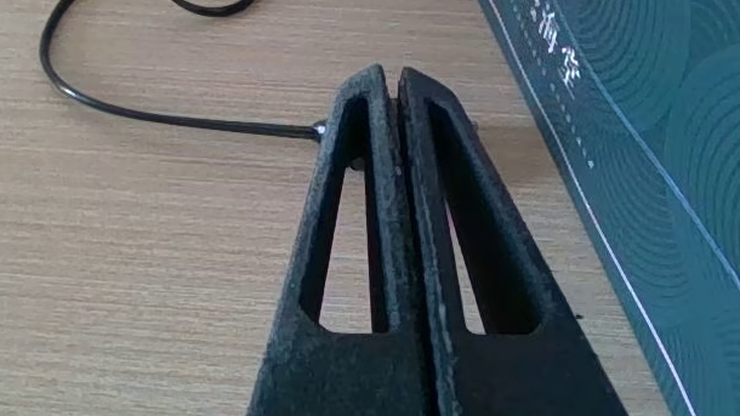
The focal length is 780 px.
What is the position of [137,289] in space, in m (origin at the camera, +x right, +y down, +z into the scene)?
(-0.078, 0.027, 0.261)

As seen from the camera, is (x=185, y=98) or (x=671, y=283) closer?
(x=671, y=283)

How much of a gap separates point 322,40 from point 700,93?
0.181 m

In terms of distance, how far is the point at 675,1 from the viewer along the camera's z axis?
19.9 centimetres

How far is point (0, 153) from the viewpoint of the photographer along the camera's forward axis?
29.3 cm

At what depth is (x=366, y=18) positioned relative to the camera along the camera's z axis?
1.139ft

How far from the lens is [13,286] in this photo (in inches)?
10.17

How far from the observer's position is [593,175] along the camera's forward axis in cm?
26.7

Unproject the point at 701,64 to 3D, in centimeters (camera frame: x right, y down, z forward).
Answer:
(8.3, -3.6, 19.3)

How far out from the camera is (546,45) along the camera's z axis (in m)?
0.288

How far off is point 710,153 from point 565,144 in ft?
0.302

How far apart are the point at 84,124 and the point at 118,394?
117 mm

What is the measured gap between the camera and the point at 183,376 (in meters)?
0.243

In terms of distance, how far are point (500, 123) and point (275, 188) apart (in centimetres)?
9.6

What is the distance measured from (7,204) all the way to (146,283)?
0.065 meters

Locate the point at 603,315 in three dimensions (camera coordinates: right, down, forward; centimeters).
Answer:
(7.8, 3.5, 26.7)

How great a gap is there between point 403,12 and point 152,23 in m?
0.116

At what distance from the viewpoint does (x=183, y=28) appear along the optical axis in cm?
34.0

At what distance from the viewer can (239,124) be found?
0.303m
